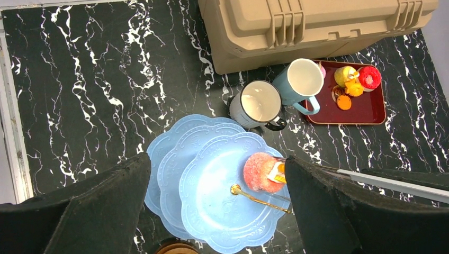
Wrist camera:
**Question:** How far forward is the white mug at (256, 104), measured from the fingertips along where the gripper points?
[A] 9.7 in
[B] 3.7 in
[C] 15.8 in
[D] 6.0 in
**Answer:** [A]

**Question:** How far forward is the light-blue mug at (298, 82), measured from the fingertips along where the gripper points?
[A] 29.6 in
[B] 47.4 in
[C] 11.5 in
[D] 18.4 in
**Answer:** [C]

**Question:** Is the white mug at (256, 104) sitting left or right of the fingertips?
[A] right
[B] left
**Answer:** [A]

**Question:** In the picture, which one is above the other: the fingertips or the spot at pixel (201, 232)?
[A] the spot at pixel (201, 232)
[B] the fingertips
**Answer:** [B]

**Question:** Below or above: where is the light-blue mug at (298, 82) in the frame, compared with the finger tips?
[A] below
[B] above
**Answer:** [B]

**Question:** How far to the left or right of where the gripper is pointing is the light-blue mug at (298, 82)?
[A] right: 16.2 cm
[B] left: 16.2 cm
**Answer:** [A]

